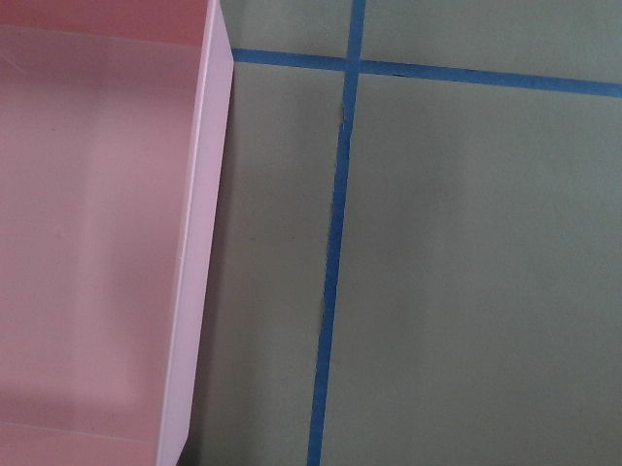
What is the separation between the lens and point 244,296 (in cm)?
34.3

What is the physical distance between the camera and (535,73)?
34.2 centimetres

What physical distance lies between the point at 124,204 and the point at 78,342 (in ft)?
0.365

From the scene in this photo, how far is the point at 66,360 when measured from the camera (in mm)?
342

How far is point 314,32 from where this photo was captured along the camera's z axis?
34.3 cm

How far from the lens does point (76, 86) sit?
0.342 meters

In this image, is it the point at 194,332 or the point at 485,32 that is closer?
the point at 194,332

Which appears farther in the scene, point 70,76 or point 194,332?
point 70,76

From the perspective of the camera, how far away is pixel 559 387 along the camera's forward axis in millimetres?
341

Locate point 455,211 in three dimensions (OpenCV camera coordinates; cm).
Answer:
(10.9, -1.6, 34.2)

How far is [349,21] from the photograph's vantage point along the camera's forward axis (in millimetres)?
343

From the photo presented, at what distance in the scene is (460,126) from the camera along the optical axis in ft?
1.122

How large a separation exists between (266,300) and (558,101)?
0.883 ft

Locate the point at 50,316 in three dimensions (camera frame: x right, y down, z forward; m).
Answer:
(-0.200, 0.065, 0.342)

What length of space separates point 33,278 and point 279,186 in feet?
0.657

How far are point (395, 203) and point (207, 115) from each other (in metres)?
0.156

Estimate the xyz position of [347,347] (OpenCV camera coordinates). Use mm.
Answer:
(27, 88, 343)

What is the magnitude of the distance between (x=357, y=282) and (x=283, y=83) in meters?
0.162

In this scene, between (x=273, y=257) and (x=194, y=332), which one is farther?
(x=273, y=257)

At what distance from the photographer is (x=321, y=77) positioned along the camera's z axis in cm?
34.3

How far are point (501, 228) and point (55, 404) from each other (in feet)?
1.201
